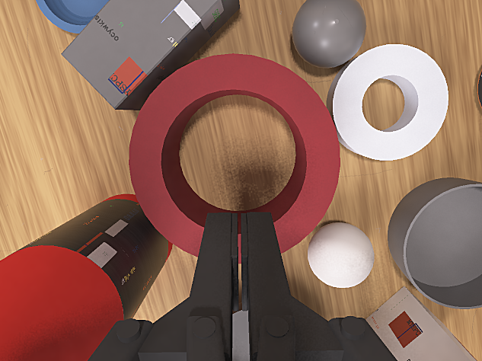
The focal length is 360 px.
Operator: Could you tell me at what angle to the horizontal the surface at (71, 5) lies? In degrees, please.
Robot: 1°
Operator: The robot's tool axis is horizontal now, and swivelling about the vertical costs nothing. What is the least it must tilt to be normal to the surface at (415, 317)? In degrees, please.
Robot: 0°
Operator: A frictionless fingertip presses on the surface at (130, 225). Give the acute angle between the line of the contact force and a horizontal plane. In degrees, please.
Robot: 0°
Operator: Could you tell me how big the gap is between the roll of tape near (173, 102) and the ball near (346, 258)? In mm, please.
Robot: 13 mm
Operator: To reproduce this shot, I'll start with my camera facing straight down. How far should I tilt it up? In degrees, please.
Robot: 11°
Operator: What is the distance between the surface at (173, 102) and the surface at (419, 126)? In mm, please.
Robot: 140 mm
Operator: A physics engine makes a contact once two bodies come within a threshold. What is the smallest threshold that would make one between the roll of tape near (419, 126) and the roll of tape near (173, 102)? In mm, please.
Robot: 6 mm
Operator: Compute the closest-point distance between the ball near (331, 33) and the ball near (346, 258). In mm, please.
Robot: 92 mm
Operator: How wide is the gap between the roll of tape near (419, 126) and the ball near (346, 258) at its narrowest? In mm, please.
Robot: 42 mm
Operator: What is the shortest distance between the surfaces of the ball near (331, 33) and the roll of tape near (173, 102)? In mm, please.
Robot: 13 mm
